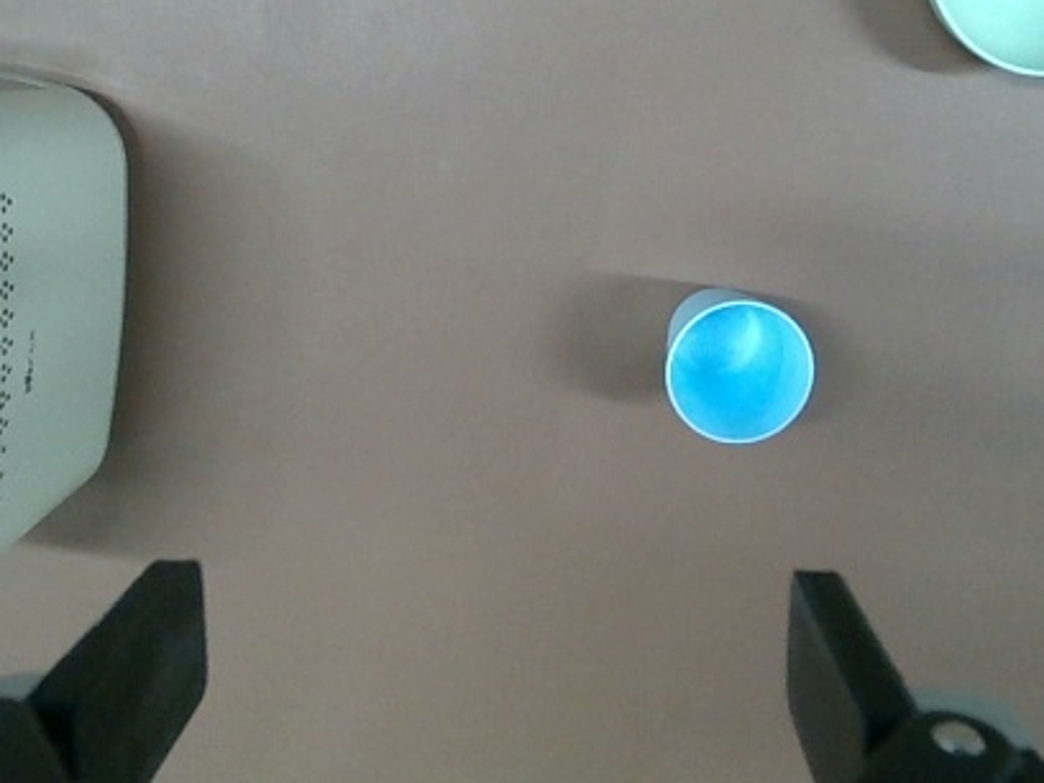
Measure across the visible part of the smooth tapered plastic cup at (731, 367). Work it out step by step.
Real size ≈ 8.2 cm
Endpoints: (666, 367), (812, 367)
Size in the image = 812 − 666 = 146 px
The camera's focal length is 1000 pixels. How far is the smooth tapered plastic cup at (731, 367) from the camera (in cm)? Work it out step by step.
Depth = focal length × real size ÷ size in the image = 1000 × 8.2 ÷ 146 = 56.2 cm
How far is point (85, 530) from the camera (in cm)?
62.4
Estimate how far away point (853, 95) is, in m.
0.575
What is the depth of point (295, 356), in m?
0.604
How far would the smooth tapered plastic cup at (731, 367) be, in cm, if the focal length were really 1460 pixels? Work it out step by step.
Depth = focal length × real size ÷ size in the image = 1460 × 8.2 ÷ 146 = 82.0 cm
